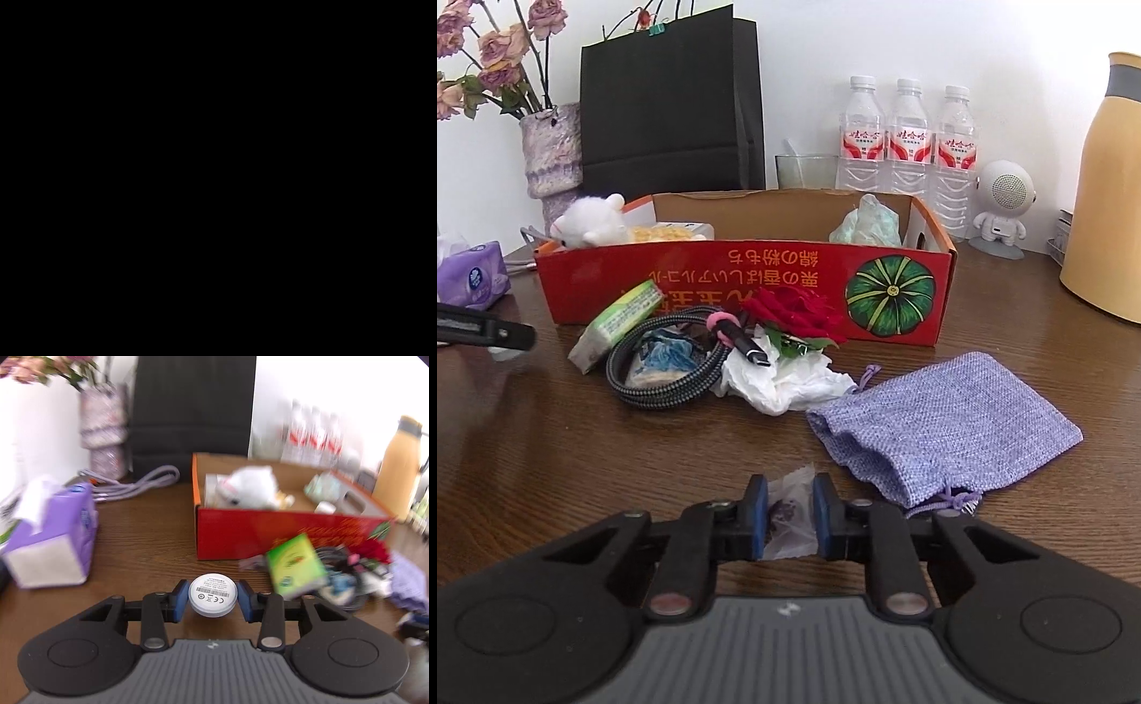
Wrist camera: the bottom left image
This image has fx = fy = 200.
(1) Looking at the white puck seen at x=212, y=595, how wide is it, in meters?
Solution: about 0.032 meters
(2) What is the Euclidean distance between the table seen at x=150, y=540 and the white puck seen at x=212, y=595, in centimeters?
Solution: about 15.4 centimeters
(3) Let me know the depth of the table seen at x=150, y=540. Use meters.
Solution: about 0.254 meters
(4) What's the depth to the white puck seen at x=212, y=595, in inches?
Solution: about 5.0 inches
